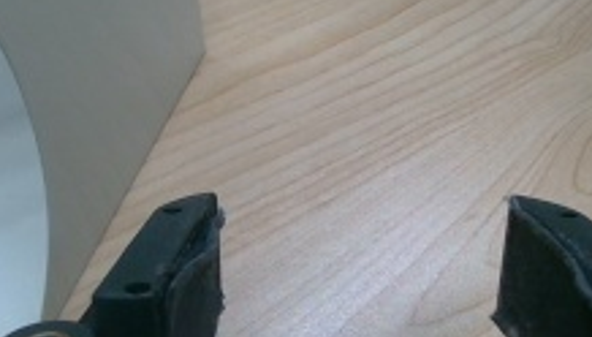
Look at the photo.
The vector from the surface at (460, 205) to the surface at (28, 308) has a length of 0.125 metres.
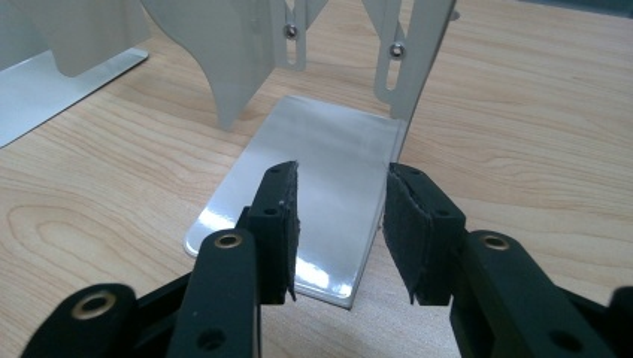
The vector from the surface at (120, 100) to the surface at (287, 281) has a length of 0.221 metres.
